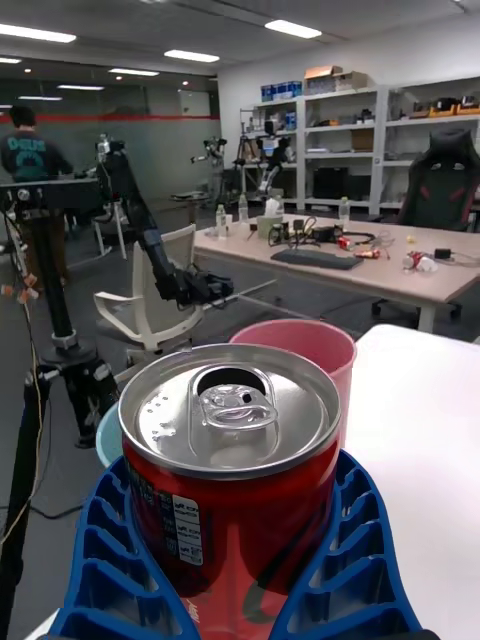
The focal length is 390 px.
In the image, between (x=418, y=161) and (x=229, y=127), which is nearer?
(x=418, y=161)

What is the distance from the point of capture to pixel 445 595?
0.426 metres

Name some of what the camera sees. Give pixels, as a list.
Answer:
- aluminum can (229, 470)

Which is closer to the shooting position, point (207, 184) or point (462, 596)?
point (462, 596)

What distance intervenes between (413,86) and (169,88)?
4.163 meters

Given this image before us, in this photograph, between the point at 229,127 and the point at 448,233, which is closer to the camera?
the point at 448,233

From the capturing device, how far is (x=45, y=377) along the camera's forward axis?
69.8 cm

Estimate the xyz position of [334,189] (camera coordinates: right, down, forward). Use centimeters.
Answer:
(175.6, -241.8, 713.3)

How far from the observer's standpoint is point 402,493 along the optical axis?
552mm

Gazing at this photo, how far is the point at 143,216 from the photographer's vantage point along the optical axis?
2.221 feet

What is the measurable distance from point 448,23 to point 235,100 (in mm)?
3664

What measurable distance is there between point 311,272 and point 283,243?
1.656ft

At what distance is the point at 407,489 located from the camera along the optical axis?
0.558 meters

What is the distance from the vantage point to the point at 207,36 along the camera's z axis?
5752mm

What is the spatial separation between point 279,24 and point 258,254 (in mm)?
5107

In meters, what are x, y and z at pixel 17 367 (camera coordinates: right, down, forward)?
(-1.524, 0.314, 2.693)

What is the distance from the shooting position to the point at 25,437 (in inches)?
28.68

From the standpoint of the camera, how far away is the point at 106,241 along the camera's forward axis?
227.96 inches
